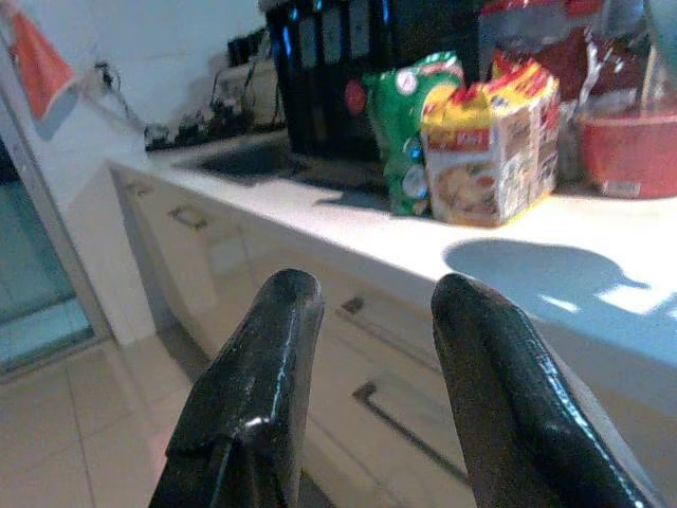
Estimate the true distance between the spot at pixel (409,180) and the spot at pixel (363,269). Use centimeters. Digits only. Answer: 11.5
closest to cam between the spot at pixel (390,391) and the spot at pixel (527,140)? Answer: spot at pixel (527,140)
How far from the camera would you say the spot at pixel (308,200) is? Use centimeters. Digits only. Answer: 61.2
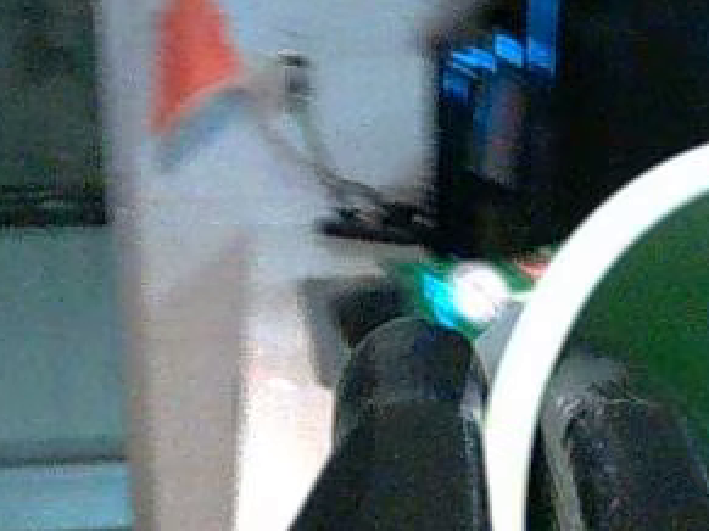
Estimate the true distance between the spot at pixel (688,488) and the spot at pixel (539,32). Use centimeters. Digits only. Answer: 44.0
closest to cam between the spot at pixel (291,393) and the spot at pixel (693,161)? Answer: spot at pixel (693,161)
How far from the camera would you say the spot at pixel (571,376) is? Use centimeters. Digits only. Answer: 8.0
